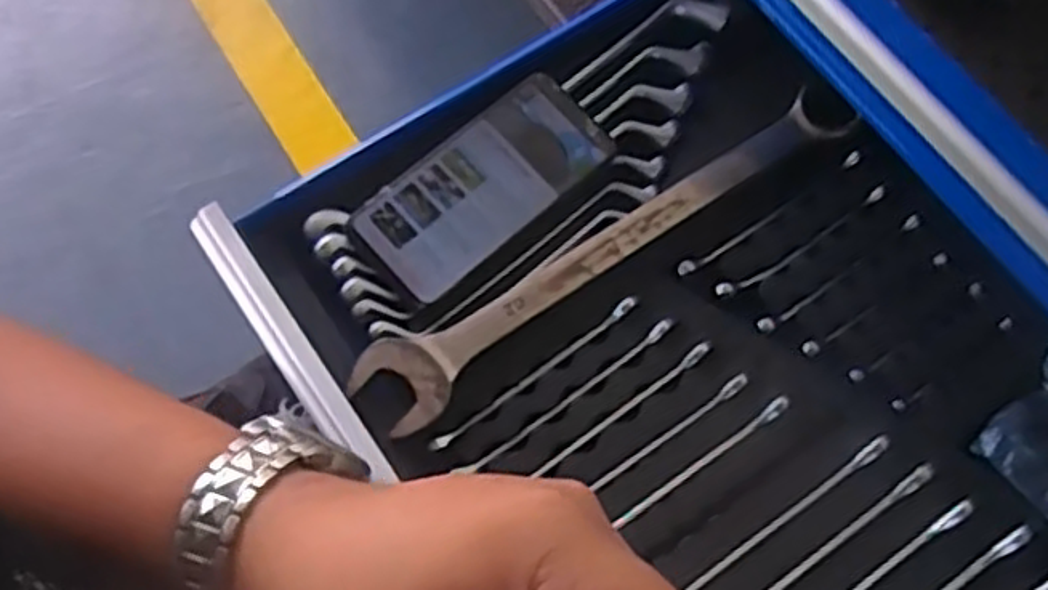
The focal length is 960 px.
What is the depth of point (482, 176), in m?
0.585
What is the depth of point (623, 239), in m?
0.565
